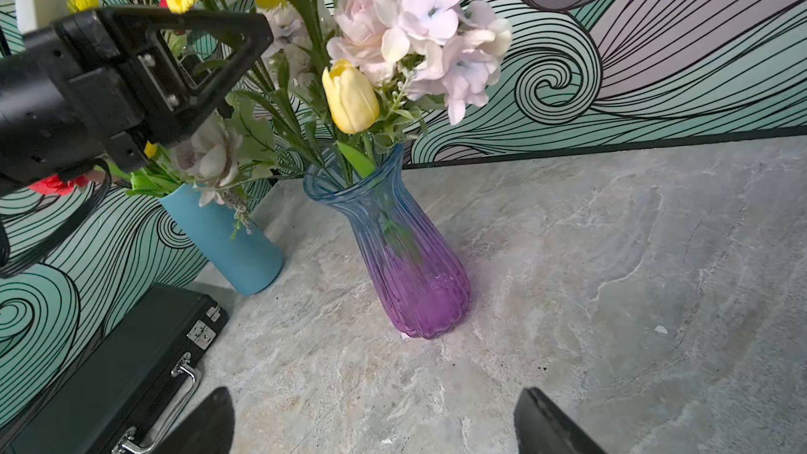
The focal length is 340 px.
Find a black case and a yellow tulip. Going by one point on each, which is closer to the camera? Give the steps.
Black case: pixel (112, 386), depth ~ 49.6 cm
Yellow tulip: pixel (350, 97), depth ~ 21.2 cm
Compare the depths: 21.2 < 49.6
Closer: yellow tulip
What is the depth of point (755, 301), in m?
0.297
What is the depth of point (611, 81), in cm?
46.8
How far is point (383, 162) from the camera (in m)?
0.276
